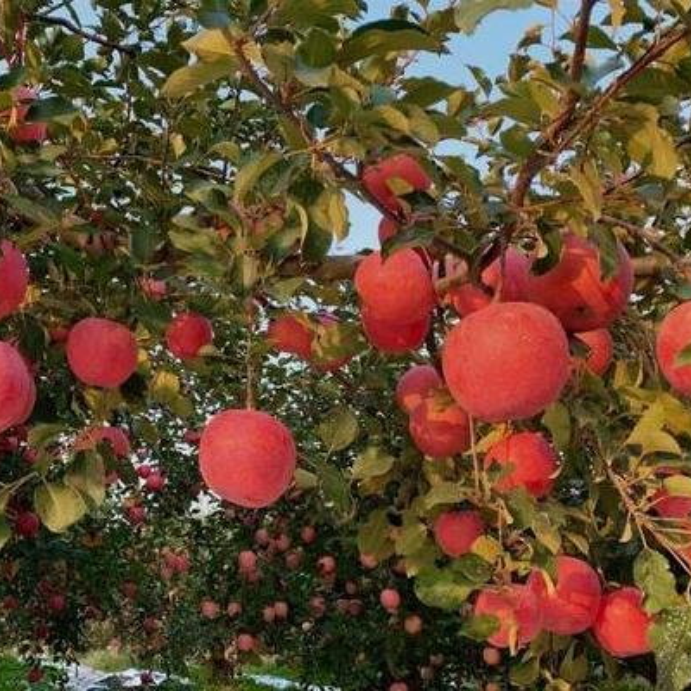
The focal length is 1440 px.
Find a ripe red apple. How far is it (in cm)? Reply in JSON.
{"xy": [507, 361], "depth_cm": 104.6}
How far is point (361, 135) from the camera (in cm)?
100.3
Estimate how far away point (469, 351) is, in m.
1.076
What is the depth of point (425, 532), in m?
1.371
